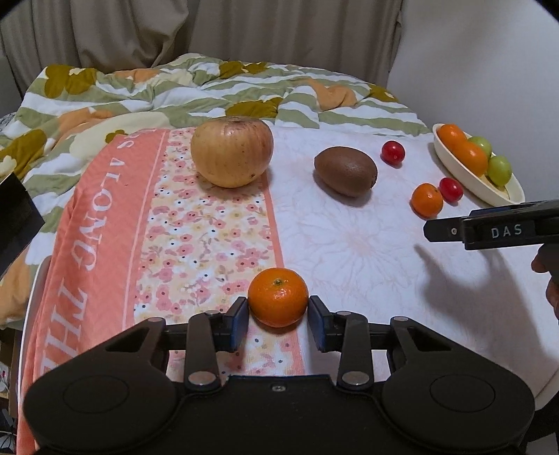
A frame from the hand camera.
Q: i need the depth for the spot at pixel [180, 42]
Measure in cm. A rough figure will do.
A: Depth: 93cm.
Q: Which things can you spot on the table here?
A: Fruit, a patterned cloth and a plate
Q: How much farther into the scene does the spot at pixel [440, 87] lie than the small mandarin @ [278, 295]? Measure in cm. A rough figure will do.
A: 71cm, approximately.
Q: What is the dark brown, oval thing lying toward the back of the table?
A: It looks like a brown avocado.
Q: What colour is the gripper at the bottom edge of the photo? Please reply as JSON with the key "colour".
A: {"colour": "black"}
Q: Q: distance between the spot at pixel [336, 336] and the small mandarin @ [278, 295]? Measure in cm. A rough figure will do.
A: About 5cm, straight-line.
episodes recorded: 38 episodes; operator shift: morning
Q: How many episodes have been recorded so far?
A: 38 episodes
